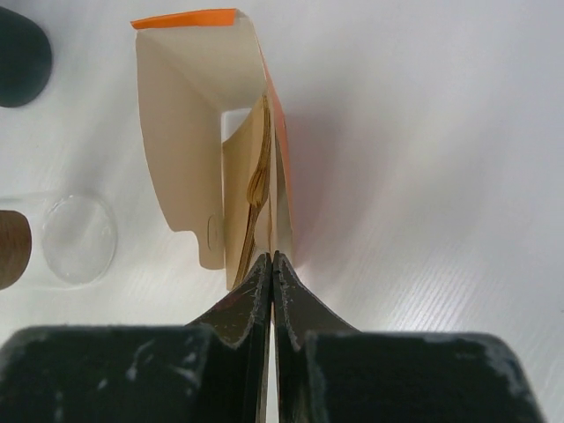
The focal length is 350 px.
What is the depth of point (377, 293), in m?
0.252
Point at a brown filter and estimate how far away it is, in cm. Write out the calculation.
Location: (14, 225)
Edges: (15, 211), (15, 281)
Apparent size = 281 − 211 = 70 px
True size ≈ 4.8 cm
Depth = focal length × true size ÷ apparent size = 350 × 4.8 ÷ 70 = 24.0 cm
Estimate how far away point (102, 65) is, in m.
0.320
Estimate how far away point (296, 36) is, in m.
0.276
